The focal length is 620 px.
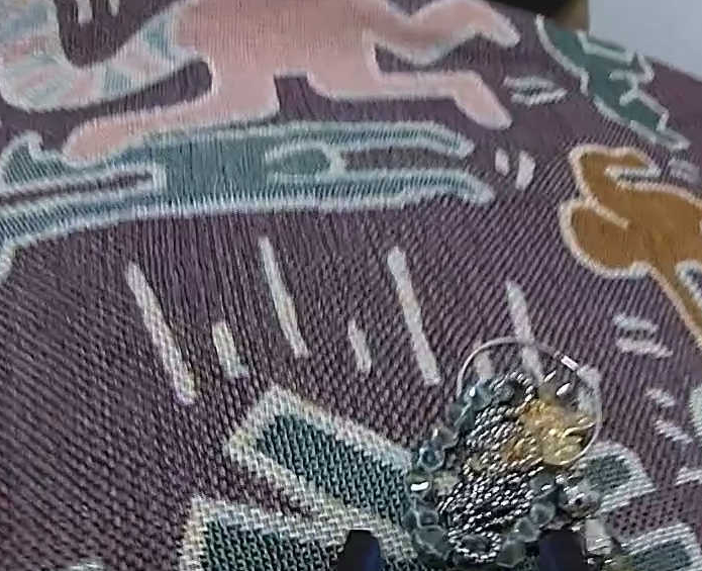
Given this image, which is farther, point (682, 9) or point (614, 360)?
point (682, 9)

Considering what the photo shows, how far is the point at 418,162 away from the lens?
284 millimetres

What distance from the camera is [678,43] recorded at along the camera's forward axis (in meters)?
0.960

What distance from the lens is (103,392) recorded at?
174mm

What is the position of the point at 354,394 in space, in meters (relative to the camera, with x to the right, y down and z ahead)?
(0.001, 0.033, 0.188)

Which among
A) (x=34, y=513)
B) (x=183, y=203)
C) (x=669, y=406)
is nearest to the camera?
(x=34, y=513)

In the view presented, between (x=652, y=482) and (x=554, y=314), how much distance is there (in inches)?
2.98

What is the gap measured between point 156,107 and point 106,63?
6.0cm

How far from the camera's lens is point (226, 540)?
149 mm

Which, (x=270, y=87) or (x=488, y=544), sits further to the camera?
(x=270, y=87)

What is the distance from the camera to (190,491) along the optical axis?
157 millimetres

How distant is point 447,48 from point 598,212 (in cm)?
15.1

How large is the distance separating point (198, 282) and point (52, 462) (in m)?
0.079

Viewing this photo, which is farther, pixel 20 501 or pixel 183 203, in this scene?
pixel 183 203

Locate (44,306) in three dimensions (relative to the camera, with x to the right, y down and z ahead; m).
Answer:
(-0.103, 0.003, 0.191)

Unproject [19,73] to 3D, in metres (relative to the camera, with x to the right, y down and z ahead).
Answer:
(-0.181, -0.119, 0.289)

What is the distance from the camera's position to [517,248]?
0.255 meters

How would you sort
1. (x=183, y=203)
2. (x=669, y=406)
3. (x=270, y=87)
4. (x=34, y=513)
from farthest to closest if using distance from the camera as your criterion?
(x=270, y=87), (x=183, y=203), (x=669, y=406), (x=34, y=513)

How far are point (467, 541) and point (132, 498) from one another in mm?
90

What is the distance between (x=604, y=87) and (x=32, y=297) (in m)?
0.377

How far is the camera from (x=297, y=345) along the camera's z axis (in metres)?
0.198

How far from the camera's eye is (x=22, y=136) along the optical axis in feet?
0.830

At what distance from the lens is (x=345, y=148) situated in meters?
0.281
